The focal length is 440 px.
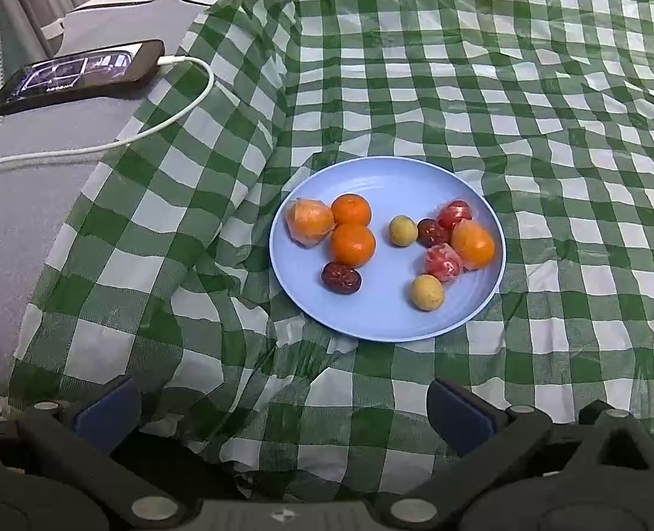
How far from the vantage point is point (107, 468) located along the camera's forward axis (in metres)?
0.065

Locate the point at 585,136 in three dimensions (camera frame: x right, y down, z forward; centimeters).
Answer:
(32.3, -15.9, 46.3)

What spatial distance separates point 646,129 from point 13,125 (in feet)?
2.367

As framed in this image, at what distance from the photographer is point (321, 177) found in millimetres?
418

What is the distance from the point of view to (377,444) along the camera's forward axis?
27.4 centimetres

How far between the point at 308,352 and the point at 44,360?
180 mm

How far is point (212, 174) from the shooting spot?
0.346 metres

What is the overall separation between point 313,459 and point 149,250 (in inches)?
6.76

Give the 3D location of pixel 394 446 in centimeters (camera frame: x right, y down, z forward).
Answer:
(4.7, 11.9, 27.4)

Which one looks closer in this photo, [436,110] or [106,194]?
[106,194]

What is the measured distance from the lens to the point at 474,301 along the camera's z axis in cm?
33.8

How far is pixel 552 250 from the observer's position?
1.228ft

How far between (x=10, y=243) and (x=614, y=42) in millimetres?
822

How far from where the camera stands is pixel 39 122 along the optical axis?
0.946 feet

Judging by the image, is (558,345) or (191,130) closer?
(558,345)

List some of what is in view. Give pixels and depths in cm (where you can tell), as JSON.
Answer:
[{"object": "wrapped orange fruit", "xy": [310, 223], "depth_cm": 37.3}, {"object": "wrapped red fruit", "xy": [443, 263], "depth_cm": 34.5}, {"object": "dark phone", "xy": [78, 77], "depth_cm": 31.0}, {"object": "white cable", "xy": [133, 139]}, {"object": "dark red date", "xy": [342, 278], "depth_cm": 35.2}]

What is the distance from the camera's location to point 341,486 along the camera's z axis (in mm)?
268

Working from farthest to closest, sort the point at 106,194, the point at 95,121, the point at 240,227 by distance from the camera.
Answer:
the point at 240,227
the point at 95,121
the point at 106,194
